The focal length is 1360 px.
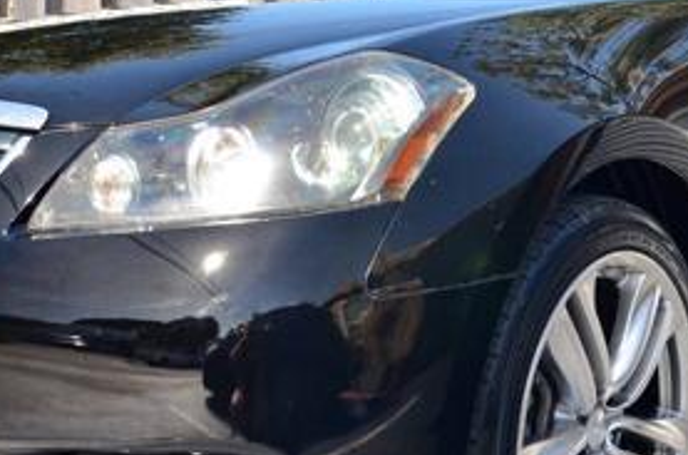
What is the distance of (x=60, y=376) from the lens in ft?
6.13

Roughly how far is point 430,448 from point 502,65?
0.65 meters

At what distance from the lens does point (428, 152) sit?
199 centimetres

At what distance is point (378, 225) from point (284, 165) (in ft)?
0.52

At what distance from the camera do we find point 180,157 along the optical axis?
194 centimetres

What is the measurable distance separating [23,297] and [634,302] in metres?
1.08

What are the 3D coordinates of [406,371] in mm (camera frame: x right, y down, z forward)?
(87, 202, 1904)

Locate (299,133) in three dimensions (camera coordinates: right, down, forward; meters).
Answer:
(-0.06, -0.14, 1.96)

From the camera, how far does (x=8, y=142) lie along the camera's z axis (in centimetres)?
199

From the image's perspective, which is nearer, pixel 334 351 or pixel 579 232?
pixel 334 351

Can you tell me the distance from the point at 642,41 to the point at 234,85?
862 millimetres

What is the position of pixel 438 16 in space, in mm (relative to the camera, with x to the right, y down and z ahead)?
(165, -369, 2366)

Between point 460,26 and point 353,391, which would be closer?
point 353,391

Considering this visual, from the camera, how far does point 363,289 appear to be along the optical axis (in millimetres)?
1873

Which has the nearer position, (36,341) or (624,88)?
(36,341)

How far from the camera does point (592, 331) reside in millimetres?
2273

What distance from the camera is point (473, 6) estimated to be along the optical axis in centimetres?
252

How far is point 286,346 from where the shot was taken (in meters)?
1.83

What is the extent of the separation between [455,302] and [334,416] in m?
0.25

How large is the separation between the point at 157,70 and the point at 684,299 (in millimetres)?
1057

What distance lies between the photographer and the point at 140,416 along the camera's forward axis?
1.85 metres
